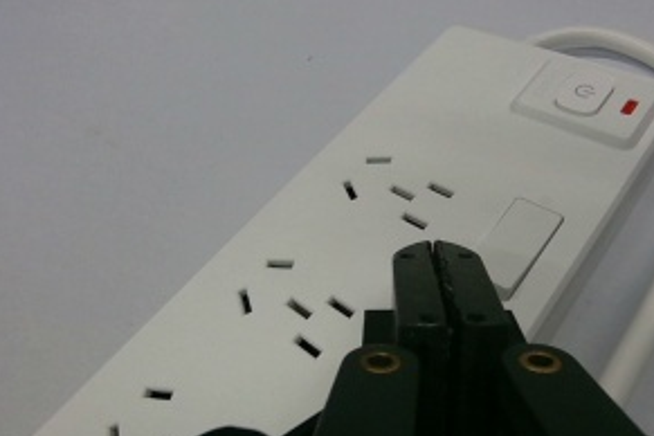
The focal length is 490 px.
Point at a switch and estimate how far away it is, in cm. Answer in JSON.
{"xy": [515, 241], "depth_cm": 12.3}
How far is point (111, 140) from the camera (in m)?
0.218
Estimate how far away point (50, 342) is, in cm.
16.2
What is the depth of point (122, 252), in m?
0.179
